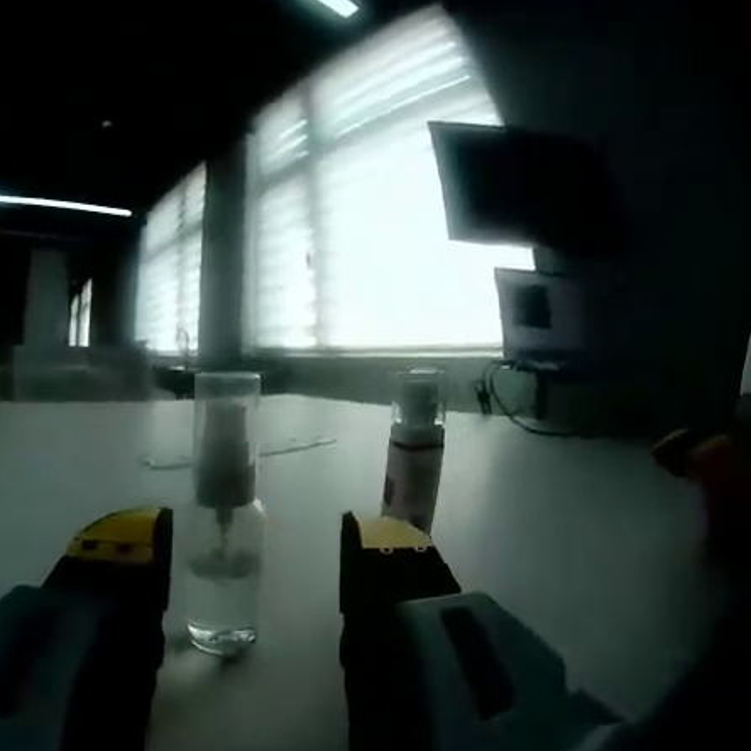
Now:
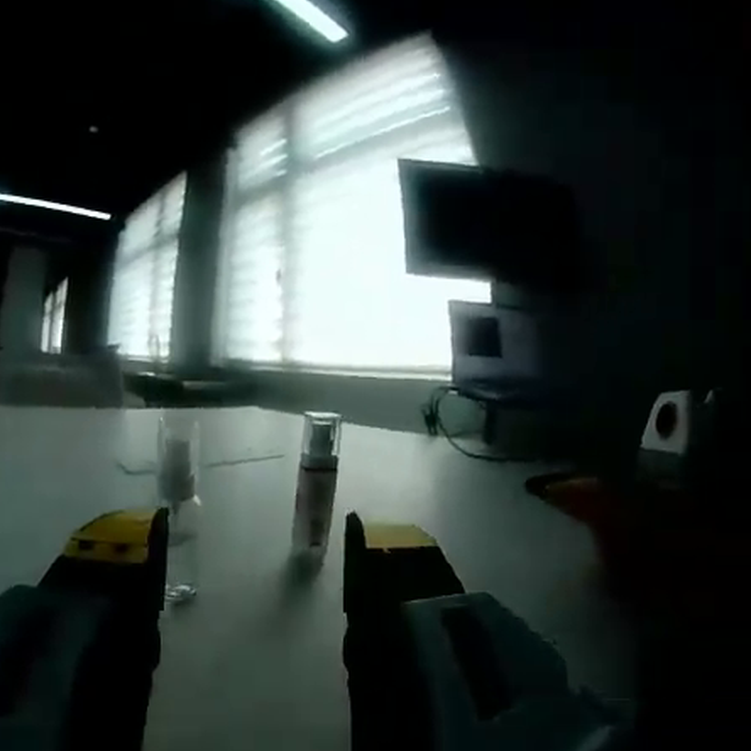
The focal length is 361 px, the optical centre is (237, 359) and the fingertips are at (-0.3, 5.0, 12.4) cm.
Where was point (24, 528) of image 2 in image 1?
[36, 529]
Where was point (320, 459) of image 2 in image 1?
[421, 431]
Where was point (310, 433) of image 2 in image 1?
[403, 398]
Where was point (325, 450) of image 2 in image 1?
[426, 419]
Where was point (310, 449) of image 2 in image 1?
[404, 417]
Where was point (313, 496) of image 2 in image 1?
[411, 482]
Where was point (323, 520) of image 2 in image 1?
[427, 510]
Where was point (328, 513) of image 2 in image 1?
[431, 503]
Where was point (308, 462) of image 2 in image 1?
[404, 436]
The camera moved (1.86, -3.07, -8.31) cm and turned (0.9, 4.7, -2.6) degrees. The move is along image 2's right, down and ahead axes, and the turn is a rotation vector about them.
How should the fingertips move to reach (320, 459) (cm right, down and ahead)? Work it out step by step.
In image 1: (421, 431)
Lens distortion: too large to triangulate
Estimated depth ≈ 26.0 cm
Right of the camera ≈ 6.3 cm
Down from the camera ≈ 7.5 cm
From the fingertips = (right, down, depth) - fingertips = (6.3, 7.5, 26.0) - (-0.3, 5.0, 12.4) = (6.6, 2.5, 13.6) cm
If I closed now, would that point be between the fingertips? no
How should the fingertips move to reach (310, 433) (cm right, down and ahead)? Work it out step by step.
In image 1: (403, 398)
Lens distortion: too large to triangulate
Estimated depth ≈ 26.7 cm
Right of the camera ≈ 5.6 cm
Down from the camera ≈ 5.6 cm
From the fingertips = (right, down, depth) - fingertips = (5.6, 5.6, 26.7) - (-0.3, 5.0, 12.4) = (5.9, 0.6, 14.3) cm
If I closed now, would that point be between the fingertips? no
